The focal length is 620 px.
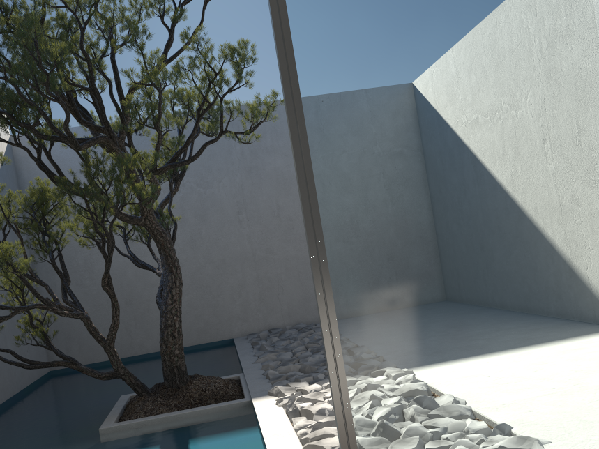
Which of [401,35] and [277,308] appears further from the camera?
[277,308]

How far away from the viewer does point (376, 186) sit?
1627 mm

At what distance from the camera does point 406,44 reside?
166 cm

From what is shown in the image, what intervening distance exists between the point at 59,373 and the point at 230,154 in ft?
10.7

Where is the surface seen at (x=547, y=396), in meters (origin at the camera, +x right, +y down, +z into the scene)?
(0.67, 0.47, 1.66)

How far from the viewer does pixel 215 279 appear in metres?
7.34

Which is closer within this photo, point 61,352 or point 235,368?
point 61,352

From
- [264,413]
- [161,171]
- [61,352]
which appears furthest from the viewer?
[61,352]

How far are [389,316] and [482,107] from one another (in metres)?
0.61

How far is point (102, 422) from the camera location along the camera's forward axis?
167 inches

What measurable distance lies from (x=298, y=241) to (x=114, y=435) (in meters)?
4.03

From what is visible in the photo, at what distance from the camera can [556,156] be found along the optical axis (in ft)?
5.59

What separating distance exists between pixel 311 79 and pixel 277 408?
2554 mm

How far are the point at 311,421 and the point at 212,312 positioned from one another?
4.20 meters

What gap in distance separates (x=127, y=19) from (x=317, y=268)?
3.04 meters

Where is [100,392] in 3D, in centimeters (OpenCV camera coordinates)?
(-178, 150, 538)

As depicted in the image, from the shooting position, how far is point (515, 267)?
5.47 ft

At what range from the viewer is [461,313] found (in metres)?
1.64

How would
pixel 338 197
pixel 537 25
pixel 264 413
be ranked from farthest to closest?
pixel 264 413 → pixel 537 25 → pixel 338 197

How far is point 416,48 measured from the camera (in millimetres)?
1664

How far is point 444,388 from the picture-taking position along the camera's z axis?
5.31ft

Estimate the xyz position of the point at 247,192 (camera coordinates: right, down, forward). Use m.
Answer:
(-0.63, -0.39, 7.46)
